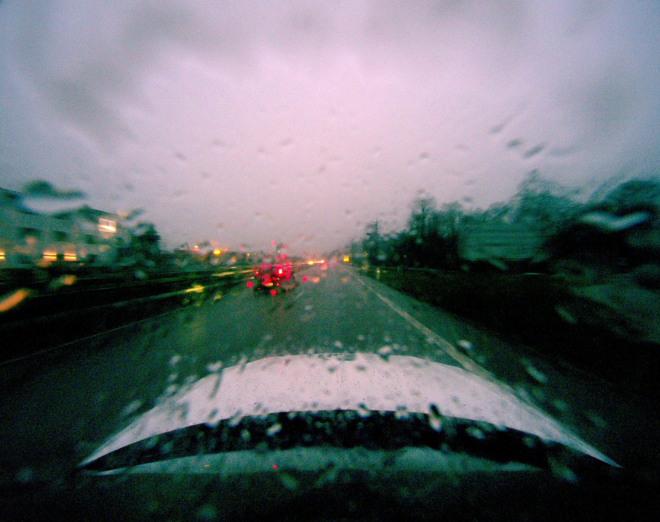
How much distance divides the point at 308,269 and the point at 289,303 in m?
58.8

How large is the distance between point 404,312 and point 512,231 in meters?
5.92

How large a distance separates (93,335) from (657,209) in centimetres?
1262

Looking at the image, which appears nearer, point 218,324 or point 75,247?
point 218,324

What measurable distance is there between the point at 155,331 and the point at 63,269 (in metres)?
30.7

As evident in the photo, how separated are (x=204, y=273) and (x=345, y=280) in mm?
22775

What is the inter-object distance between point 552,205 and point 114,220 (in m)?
54.5

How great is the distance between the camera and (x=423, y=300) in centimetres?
952

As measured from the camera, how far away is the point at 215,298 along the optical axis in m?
10.8

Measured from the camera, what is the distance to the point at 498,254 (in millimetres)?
9650

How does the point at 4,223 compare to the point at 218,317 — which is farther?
the point at 4,223

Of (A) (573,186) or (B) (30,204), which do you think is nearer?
(A) (573,186)

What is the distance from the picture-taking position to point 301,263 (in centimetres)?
6747

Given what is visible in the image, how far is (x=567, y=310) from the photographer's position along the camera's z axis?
137 inches

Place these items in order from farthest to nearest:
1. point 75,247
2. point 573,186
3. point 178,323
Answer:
point 75,247, point 573,186, point 178,323

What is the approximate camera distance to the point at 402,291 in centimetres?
1261

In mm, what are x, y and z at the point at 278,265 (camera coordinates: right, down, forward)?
(-2486, 276, 11013)

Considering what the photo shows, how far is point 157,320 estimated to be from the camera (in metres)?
6.65

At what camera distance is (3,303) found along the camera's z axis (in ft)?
17.1

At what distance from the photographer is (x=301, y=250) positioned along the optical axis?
6735 centimetres

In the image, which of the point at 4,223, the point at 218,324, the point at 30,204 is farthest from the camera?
the point at 30,204

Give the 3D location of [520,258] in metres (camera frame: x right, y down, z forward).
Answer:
(7.18, -0.04, 9.51)

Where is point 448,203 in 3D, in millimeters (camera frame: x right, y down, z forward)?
(4624, -2257, 10026)
